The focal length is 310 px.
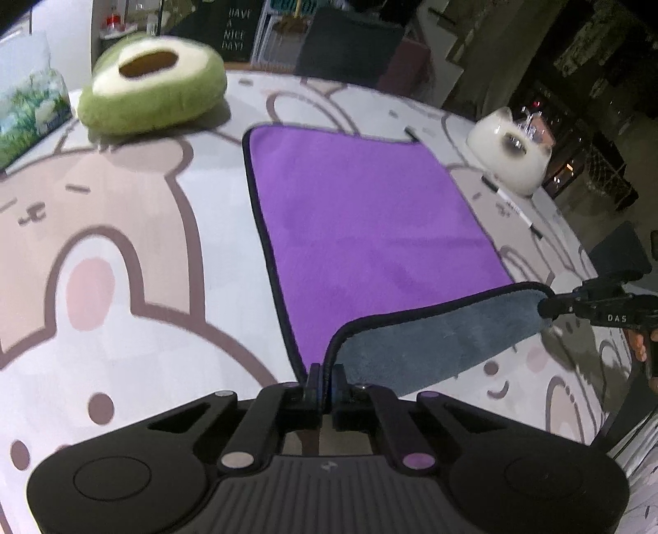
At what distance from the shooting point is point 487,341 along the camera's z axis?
265mm

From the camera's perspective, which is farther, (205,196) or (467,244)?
(467,244)

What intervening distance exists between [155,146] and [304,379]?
0.930 ft

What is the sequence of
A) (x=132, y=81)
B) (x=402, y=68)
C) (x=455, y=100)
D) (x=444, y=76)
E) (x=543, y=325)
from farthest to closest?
(x=455, y=100)
(x=444, y=76)
(x=402, y=68)
(x=543, y=325)
(x=132, y=81)

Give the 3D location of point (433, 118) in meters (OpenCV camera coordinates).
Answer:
(0.218, -0.379, 0.531)

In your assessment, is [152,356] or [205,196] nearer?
[152,356]

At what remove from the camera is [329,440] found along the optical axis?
188 millimetres

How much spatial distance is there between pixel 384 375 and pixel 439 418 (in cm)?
13.1

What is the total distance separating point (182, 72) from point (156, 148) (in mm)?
88

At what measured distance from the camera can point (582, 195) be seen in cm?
163.6

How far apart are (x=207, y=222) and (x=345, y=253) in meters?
0.12

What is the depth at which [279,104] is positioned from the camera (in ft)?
1.21

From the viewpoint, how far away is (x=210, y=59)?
23.7 centimetres

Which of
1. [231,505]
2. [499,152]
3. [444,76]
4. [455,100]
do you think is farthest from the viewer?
[455,100]

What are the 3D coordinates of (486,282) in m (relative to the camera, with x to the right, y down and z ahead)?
(0.178, -0.021, 0.314)

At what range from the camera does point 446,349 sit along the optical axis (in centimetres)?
24.1

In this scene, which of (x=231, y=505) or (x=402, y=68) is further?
(x=402, y=68)

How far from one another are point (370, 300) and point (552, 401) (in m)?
0.25

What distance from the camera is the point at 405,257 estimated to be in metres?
0.28

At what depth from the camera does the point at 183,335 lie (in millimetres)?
190

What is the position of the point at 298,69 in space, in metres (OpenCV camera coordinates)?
(-0.111, -0.854, 0.897)

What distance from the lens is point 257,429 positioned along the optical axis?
7.3cm

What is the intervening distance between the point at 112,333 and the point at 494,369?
0.32 m
